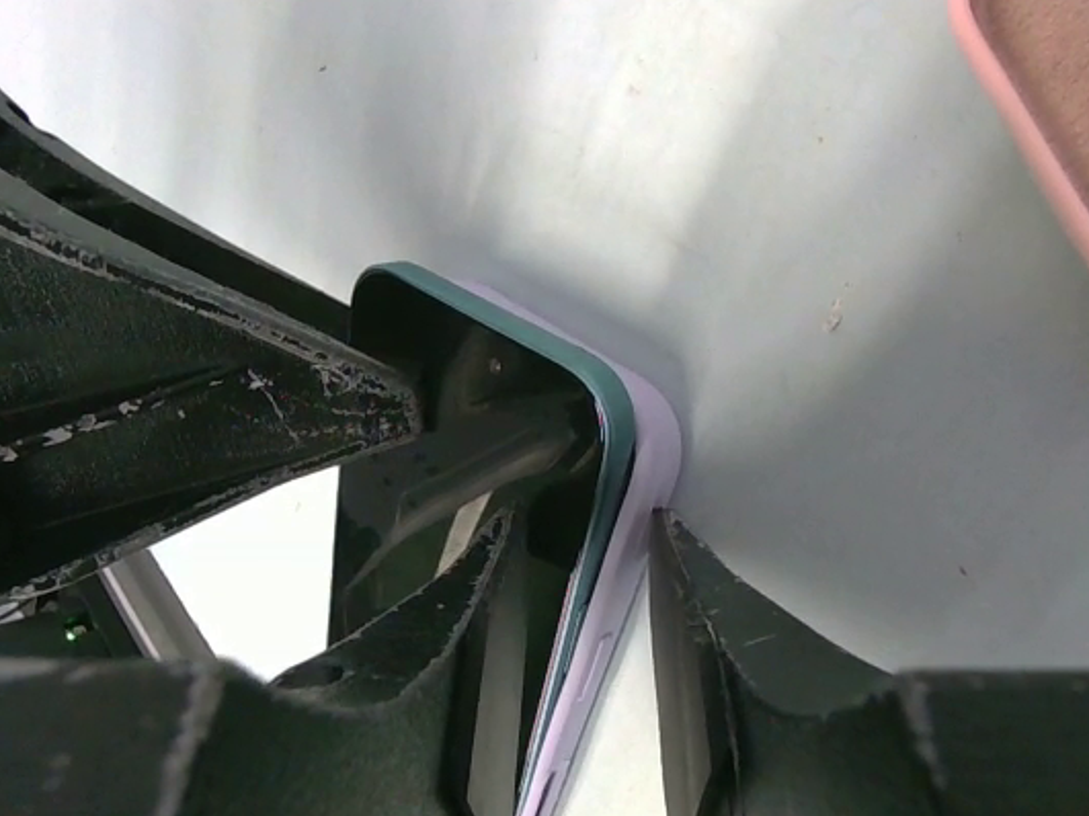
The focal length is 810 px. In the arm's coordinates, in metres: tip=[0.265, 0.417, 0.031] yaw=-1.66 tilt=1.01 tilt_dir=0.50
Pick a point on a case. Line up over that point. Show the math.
Case: at (638, 450)
Where the gripper would land: (589, 524)
Error right in the image ≈ 0.013 m
Error up in the image ≈ 0.015 m
Image right, in the arm's axes = (cos(yaw), sin(yaw)) = (cos(-1.66), sin(-1.66)) = (-0.089, -0.996)
Image up, in the arm's axes = (-sin(yaw), cos(yaw)) = (0.996, -0.089)
Move = error right × image right + error up × image up = 0.013 × (-0.089, -0.996) + 0.015 × (0.996, -0.089) = (0.014, -0.014) m
Goal = tip + move = (0.265, 0.417) + (0.014, -0.014) = (0.279, 0.403) m
Length of the move = √(0.014² + (-0.014)²) = 0.01980 m
Already lined up (within 0.02 m)? 0.01980 < 0.02, so yes
